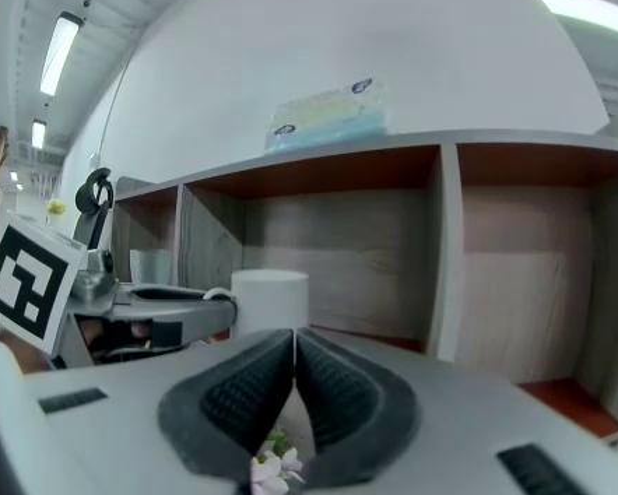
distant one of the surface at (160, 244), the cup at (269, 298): surface at (160, 244)
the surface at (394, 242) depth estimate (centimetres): 26.9
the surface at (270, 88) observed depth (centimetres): 34.9
